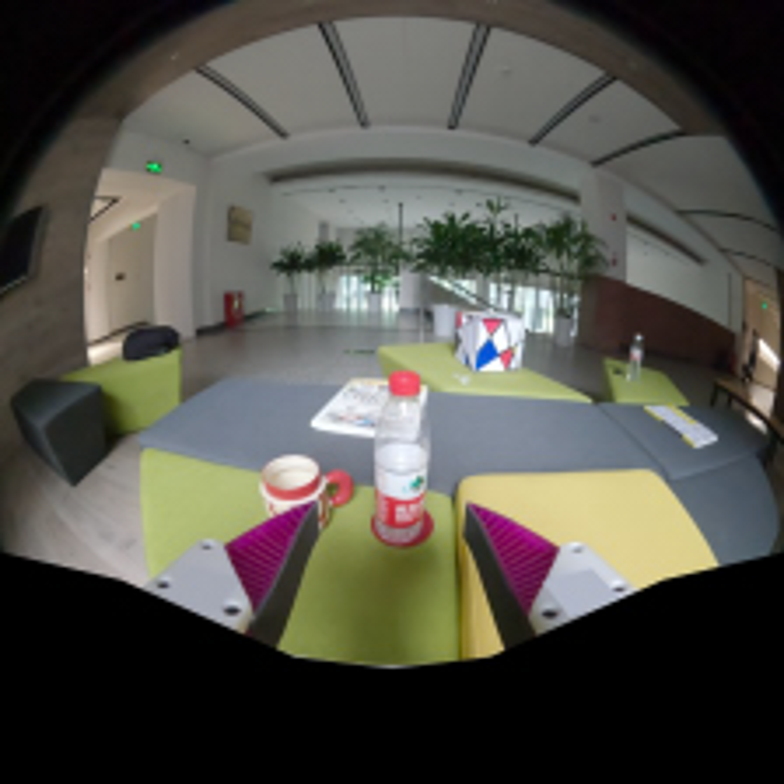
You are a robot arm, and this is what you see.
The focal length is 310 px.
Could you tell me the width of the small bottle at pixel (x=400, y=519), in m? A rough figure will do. Roughly 0.06 meters.
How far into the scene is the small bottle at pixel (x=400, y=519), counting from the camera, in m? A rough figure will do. Roughly 0.36 meters.
